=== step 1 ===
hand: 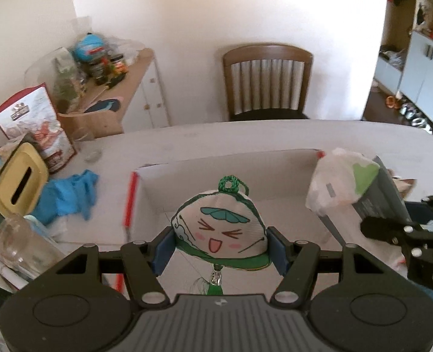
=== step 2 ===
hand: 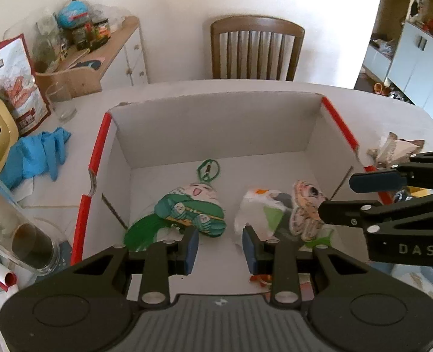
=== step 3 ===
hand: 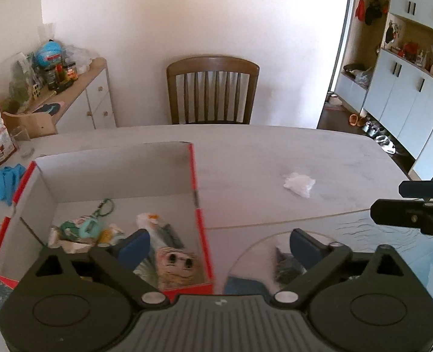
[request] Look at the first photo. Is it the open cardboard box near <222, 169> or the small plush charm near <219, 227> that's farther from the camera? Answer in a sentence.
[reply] The open cardboard box is the more distant one.
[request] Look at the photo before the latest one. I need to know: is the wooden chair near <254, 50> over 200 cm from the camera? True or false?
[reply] false
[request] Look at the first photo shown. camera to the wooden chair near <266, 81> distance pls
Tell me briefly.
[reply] About 106.0 cm from the camera.
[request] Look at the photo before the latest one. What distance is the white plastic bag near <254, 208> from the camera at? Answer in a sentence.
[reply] That's 23.3 cm.
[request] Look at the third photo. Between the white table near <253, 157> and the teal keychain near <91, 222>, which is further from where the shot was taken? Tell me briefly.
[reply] The white table, by depth.
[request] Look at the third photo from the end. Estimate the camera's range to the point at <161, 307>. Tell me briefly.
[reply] About 5.4 cm.
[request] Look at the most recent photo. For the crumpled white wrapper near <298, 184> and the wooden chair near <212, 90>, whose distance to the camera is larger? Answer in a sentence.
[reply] The wooden chair is the farther one.
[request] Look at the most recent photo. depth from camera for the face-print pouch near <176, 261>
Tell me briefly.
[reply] Maybe 23.2 cm.
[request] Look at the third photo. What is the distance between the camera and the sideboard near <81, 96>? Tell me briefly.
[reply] 70.9 cm, roughly.
